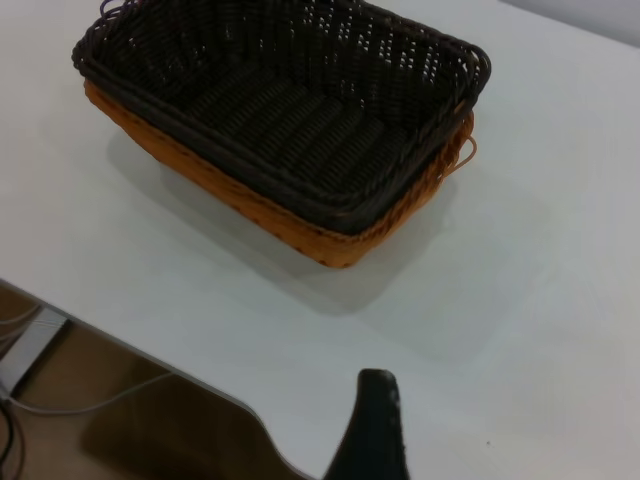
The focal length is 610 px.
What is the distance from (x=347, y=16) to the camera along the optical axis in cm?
52.1

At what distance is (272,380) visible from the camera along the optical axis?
478 millimetres

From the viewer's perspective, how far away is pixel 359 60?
0.544m

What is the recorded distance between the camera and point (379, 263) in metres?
0.527

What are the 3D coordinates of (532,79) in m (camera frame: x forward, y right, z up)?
(0.634, 0.225, 0.171)

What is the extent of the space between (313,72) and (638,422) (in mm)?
405

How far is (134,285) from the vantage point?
20.37 inches

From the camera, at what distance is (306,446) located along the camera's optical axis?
453 millimetres

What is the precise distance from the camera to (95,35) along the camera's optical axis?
500 millimetres

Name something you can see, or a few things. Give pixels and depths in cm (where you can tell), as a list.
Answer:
- pale cable (70, 411)
- black basket (291, 111): 58.6 cm

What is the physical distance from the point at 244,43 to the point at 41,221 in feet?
0.842

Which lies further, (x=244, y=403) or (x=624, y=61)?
(x=624, y=61)

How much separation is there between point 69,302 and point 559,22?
0.583m

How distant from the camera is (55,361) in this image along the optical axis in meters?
1.232

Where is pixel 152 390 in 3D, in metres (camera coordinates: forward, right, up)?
(1.198, -0.317, -0.285)

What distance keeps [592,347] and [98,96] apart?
0.445 m
